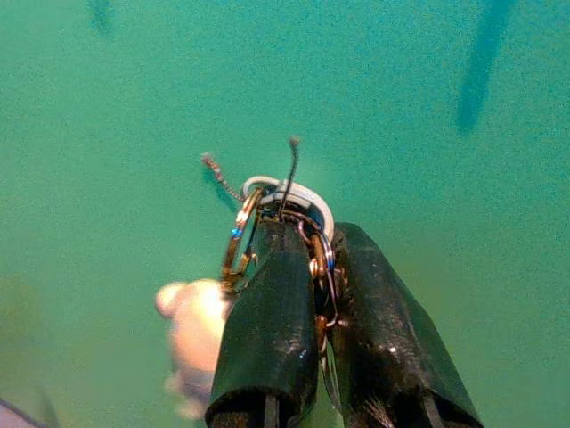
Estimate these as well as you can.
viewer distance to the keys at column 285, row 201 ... 98 mm.
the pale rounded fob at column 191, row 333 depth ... 103 mm.
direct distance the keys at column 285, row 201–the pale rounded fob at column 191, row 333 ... 47 mm.
